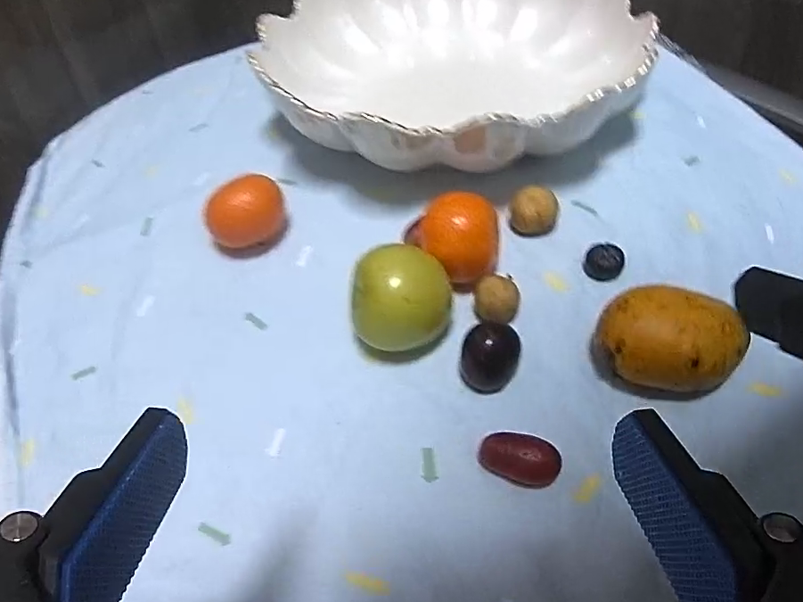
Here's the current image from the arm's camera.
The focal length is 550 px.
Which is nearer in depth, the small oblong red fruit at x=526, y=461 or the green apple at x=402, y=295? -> The small oblong red fruit
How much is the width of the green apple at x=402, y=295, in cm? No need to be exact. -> About 4 centimeters
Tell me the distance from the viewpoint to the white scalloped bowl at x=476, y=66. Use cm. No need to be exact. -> About 42 centimeters
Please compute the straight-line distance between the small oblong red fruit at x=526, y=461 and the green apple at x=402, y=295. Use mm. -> About 85 millimeters
